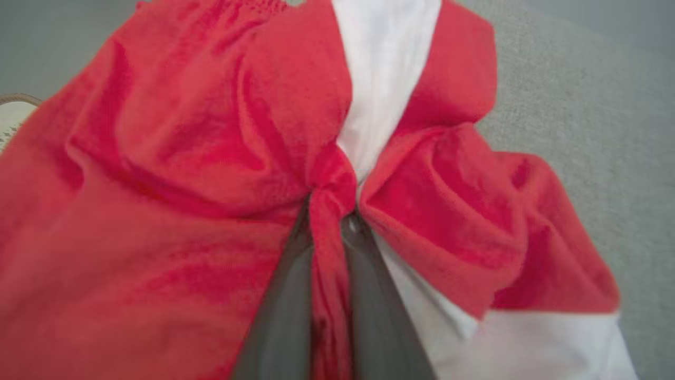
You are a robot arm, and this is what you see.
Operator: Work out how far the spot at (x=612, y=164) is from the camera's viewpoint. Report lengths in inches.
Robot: Depth: 4.1 in.
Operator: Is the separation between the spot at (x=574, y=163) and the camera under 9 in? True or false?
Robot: true
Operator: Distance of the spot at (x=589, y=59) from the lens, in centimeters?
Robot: That's 13.3 cm.
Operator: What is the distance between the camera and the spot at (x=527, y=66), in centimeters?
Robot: 12.7 cm or so.
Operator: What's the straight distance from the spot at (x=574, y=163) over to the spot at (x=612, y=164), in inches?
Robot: Straight line: 0.7 in.
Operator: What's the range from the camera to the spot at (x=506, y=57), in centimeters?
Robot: 13.0 cm or so.
